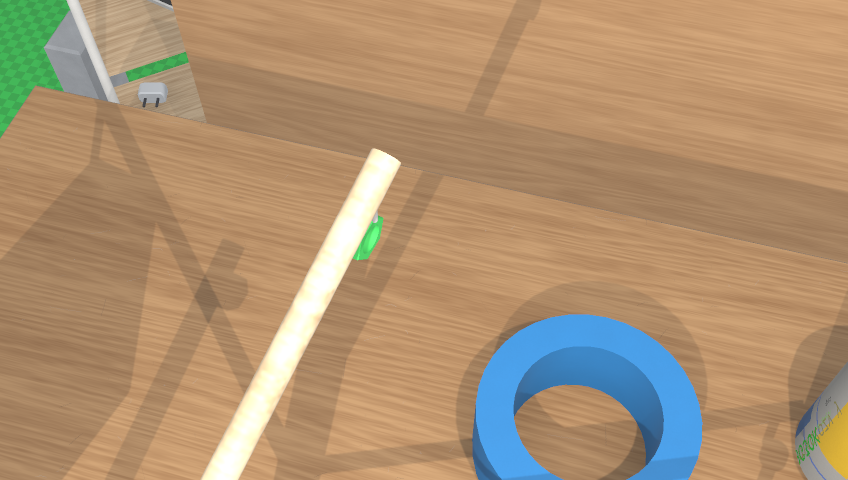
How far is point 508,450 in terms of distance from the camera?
0.478 metres

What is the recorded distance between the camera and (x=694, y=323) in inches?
22.50

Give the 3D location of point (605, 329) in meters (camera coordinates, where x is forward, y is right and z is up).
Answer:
(0.515, 0.097, -0.048)

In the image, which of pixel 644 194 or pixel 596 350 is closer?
pixel 596 350

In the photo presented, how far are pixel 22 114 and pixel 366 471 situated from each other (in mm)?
353

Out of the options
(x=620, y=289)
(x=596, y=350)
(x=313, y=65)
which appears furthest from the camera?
(x=313, y=65)

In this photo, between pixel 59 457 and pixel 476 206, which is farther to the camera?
pixel 476 206

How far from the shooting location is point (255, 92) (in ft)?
3.121

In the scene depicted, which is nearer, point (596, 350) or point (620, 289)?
point (596, 350)

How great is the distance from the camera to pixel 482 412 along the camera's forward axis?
0.489 m

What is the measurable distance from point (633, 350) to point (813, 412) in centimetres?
9.8

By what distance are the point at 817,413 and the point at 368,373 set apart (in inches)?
9.52

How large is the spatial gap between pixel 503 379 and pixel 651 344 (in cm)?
8.2

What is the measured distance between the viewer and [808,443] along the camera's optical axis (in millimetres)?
504

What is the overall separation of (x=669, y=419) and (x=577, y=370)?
64 millimetres

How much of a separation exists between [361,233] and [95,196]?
0.425 metres

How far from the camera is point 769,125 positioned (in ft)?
2.621

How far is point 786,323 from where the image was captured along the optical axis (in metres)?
0.571

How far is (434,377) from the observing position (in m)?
0.553

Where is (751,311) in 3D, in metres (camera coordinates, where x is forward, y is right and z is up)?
(0.576, 0.196, -0.043)

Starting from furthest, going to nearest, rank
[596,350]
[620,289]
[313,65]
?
[313,65] > [620,289] > [596,350]

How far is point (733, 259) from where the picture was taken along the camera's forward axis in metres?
0.596

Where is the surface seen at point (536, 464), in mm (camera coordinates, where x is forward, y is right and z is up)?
(474, 55, -111)
